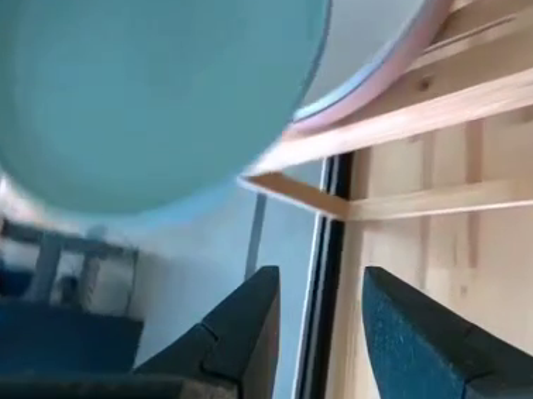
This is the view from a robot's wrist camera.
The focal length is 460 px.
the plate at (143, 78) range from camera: 22.1 cm.
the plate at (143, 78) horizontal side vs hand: Left.
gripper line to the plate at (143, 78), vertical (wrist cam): Up by 3.9 cm.
